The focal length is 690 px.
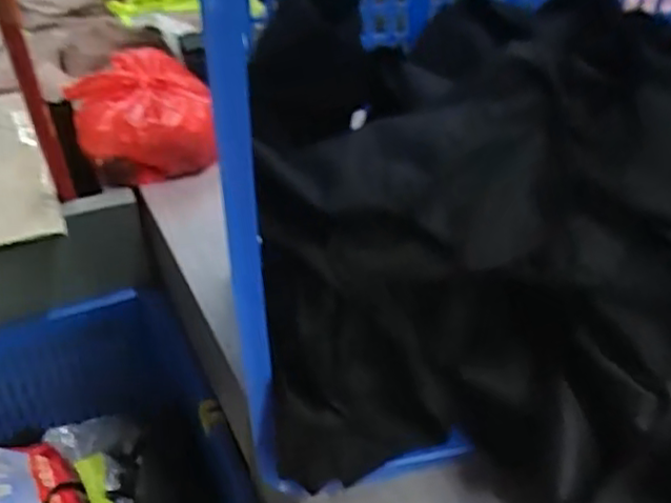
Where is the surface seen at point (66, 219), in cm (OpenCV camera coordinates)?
(-32.4, -3.9, 83.1)

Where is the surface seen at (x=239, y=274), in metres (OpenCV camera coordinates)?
(-0.090, 0.021, 0.645)

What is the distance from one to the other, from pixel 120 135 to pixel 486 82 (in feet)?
1.91

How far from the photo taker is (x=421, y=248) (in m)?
0.42

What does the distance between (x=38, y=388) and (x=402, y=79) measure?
2.207 feet

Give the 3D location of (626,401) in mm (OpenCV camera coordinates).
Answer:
(180, 93, 427)

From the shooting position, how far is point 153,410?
983mm

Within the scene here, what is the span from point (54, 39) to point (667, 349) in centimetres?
109.2

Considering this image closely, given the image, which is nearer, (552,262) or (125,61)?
(552,262)

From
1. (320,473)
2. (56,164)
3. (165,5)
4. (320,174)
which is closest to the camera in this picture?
(320,174)

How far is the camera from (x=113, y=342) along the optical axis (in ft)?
3.06

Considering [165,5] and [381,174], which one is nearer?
[381,174]

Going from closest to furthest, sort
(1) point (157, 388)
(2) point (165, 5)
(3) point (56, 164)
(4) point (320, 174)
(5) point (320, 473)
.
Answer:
(4) point (320, 174) < (5) point (320, 473) < (3) point (56, 164) < (1) point (157, 388) < (2) point (165, 5)

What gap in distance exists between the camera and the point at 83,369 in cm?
93.9

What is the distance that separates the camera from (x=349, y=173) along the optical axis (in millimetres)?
414

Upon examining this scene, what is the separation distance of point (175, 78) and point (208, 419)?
468 millimetres

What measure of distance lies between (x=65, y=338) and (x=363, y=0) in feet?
1.92

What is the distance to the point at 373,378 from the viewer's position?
0.48m

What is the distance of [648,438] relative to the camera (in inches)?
16.14

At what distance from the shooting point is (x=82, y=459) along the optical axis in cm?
91.3

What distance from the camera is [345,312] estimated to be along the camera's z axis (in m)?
0.45

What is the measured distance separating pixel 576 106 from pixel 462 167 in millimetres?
92

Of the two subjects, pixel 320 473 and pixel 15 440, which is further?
pixel 15 440
